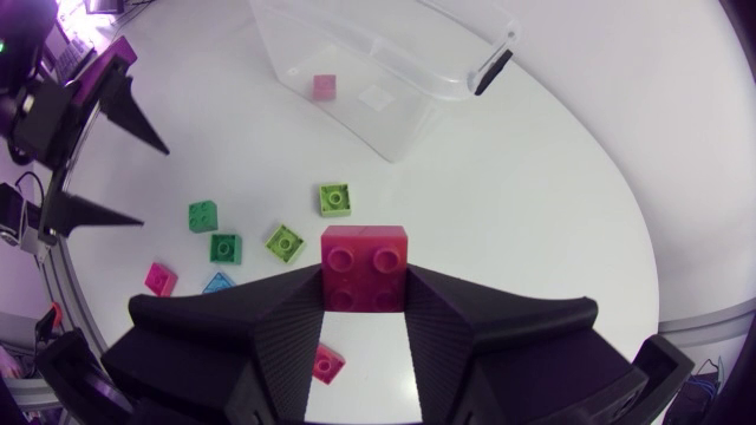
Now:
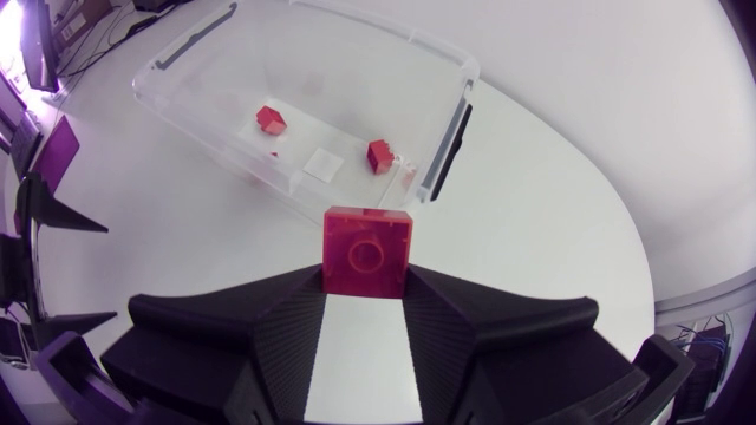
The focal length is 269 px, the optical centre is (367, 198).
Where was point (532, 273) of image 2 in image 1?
[550, 237]
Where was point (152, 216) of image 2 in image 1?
[203, 115]
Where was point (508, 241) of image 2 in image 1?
[532, 201]
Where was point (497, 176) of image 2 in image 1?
[527, 144]
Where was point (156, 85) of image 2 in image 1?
out of view
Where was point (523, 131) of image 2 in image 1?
[555, 117]
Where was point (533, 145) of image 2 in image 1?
[562, 131]
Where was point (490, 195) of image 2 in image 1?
[519, 157]
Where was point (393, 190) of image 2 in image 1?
[435, 130]
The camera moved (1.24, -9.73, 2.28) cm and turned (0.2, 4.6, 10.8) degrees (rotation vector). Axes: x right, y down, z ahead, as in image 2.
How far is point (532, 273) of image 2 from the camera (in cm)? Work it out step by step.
Match in image 1: (550, 237)
Lens distortion: too large to triangulate
Estimated depth ≈ 32.0 cm
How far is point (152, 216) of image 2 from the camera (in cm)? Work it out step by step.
Match in image 1: (203, 115)
Lens distortion: too large to triangulate
Estimated depth ≈ 28.8 cm
